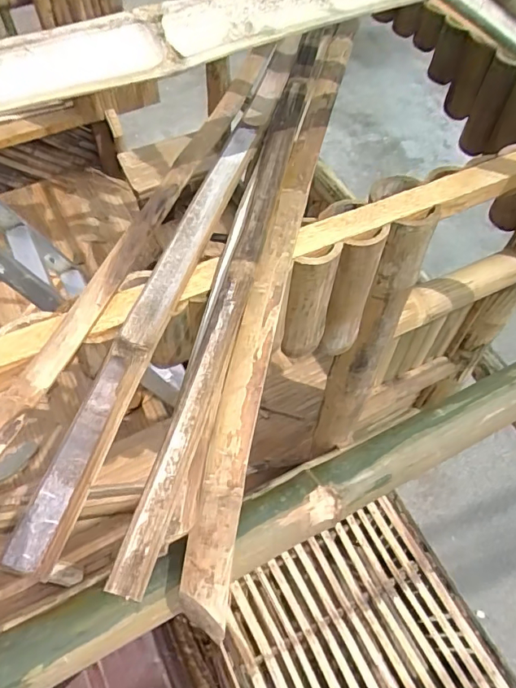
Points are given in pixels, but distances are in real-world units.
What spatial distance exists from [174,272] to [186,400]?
189 millimetres

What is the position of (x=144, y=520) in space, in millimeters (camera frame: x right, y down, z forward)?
(-97, 150, 423)

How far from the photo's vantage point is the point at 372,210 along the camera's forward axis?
699mm

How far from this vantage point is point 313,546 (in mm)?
1365

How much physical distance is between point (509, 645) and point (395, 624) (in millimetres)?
1302

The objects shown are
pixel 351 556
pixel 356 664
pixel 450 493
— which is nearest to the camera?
pixel 356 664

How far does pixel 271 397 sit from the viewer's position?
2.014 metres

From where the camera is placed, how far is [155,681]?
5.910 ft

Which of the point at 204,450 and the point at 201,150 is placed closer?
the point at 204,450

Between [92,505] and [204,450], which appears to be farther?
[92,505]

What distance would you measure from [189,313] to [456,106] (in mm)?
836

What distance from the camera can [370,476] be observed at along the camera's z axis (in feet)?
1.710

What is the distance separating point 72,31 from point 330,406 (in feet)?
2.971

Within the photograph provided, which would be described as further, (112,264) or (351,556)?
(351,556)

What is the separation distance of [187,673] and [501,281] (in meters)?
1.743

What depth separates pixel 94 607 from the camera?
17.68 inches

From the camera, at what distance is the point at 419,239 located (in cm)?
70.6

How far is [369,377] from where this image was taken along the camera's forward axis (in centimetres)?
103.7

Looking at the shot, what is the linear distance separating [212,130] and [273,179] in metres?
0.155

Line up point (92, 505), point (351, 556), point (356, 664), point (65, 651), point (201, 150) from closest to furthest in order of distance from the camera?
point (65, 651) < point (201, 150) < point (356, 664) < point (351, 556) < point (92, 505)

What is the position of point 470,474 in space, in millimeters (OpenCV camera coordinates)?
(1091, 669, 2541)

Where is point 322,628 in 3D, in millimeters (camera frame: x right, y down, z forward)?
(166, 728, 1269)

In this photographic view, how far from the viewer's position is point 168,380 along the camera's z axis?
6.253 feet
